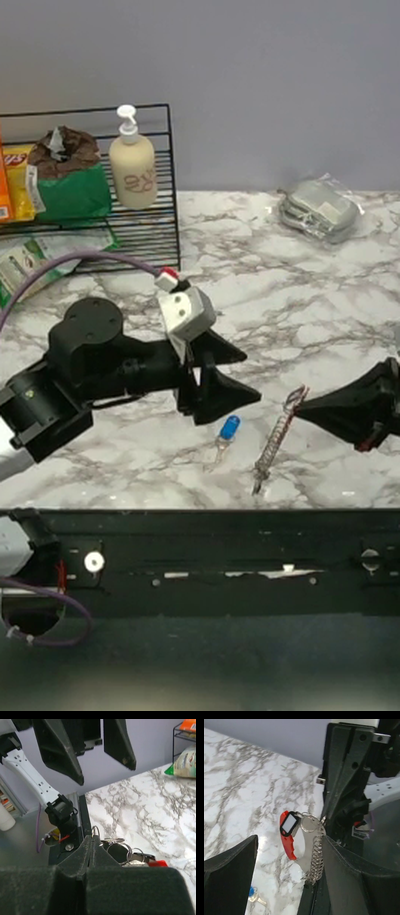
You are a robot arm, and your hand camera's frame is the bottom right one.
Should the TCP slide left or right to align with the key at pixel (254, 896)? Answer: I'd say left.
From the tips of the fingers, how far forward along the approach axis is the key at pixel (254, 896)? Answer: I'd say 25 mm.
